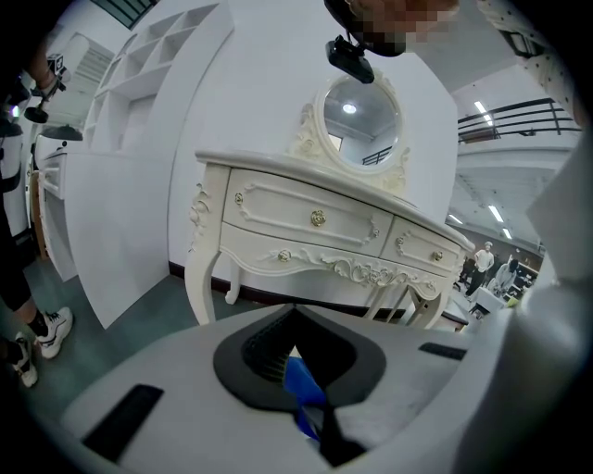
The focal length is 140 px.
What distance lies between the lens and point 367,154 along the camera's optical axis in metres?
0.62

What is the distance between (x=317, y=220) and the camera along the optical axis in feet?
0.87

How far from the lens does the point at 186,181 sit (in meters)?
0.64

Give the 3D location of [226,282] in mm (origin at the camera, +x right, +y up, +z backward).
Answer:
(-431, -289, -816)

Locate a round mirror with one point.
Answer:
[358, 116]

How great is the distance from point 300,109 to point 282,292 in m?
1.02

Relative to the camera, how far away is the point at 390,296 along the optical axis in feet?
2.95

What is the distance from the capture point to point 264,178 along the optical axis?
24.8 centimetres

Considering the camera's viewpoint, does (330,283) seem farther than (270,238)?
Yes

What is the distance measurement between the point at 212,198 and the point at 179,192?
25.43 inches

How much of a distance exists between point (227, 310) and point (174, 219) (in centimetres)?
63.7

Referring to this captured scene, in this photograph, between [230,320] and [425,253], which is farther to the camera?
[425,253]

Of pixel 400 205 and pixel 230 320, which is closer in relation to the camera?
pixel 230 320

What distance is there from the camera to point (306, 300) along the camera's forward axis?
86.8 centimetres

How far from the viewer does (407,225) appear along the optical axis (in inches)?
12.18

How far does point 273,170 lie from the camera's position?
241 millimetres

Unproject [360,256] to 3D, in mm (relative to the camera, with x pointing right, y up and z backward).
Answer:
(164, -49, -328)

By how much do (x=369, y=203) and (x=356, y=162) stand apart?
0.48m
